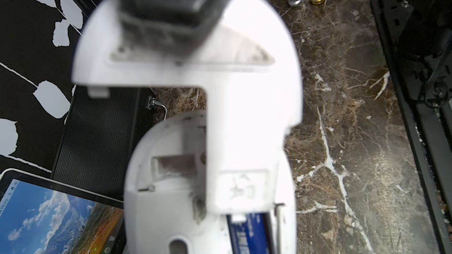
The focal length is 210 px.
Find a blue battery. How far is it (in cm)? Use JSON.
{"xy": [250, 244], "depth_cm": 7.0}
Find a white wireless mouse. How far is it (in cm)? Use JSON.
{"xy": [207, 247], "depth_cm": 6.9}
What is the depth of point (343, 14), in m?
0.441
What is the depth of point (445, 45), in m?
0.312
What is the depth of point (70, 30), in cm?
60.6
